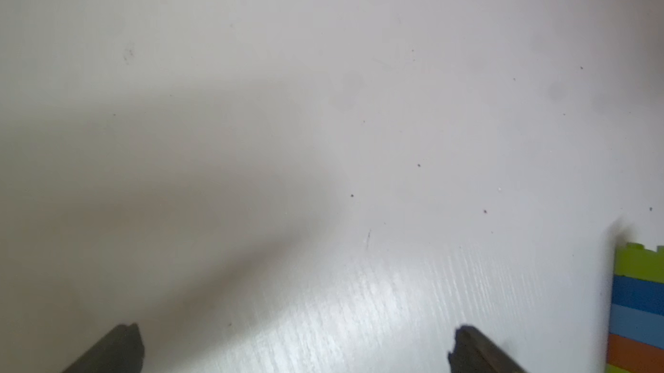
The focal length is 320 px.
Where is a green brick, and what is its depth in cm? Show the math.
Position in the image: (663, 266)
Edge pixels: (654, 281), (663, 246)
Size in the image = √((663 − 654)² + (281 − 246)²) = 36 px
Physical size ≈ 2.3 cm
Distance = focal length × physical size / size in the image = 320 × 2.3 / 36 = 20.4 cm
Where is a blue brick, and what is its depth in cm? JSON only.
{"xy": [647, 327], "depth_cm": 21.1}
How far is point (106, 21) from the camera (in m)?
0.116
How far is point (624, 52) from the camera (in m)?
0.261
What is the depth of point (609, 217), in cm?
23.4
